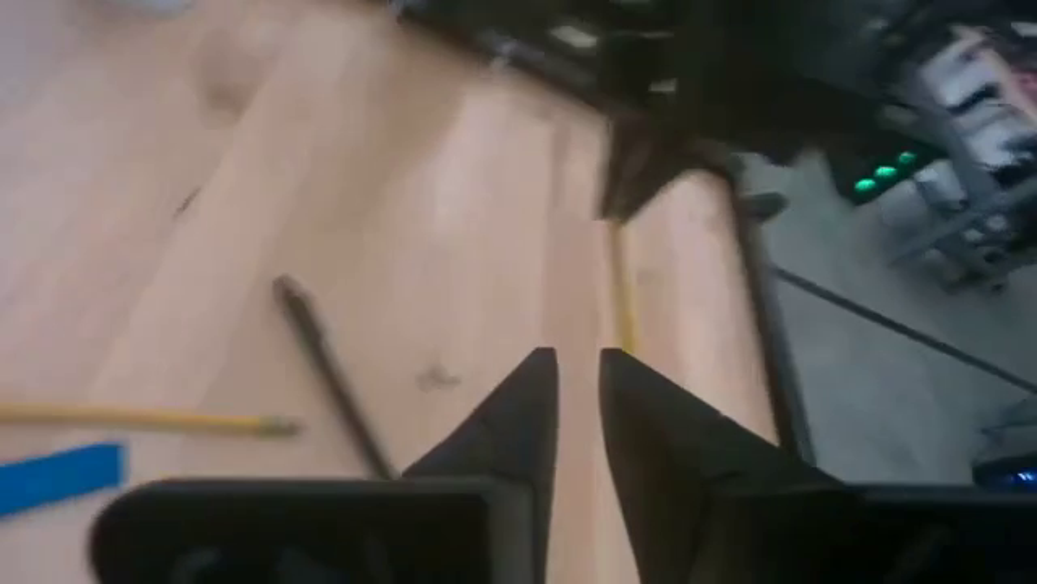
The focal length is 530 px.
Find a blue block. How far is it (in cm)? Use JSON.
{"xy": [49, 479], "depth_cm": 21.5}
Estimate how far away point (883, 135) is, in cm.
19.3
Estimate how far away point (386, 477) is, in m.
0.281
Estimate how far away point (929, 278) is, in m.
2.923
